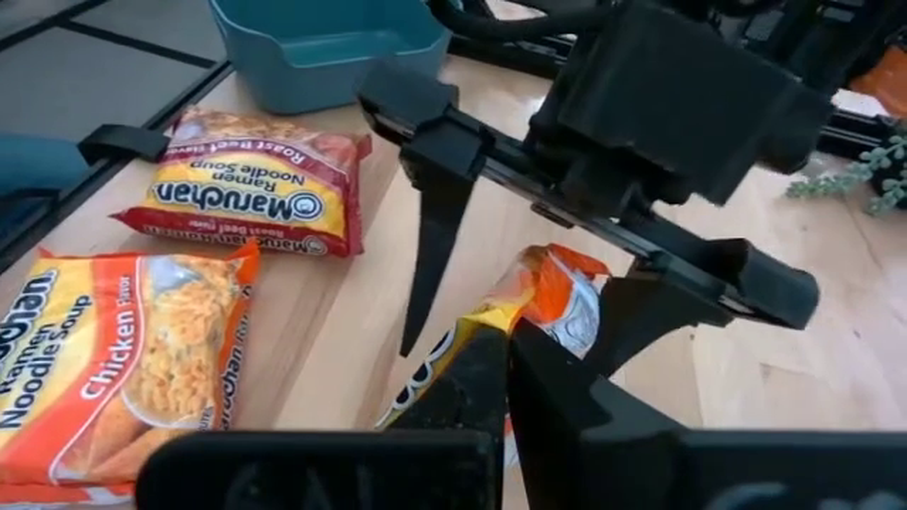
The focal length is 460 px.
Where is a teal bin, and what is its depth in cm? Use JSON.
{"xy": [306, 44], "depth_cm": 46.7}
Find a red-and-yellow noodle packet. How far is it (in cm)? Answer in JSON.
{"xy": [124, 326], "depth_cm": 21.9}
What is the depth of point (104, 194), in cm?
31.0
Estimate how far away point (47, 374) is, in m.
0.198
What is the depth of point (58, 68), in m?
1.762
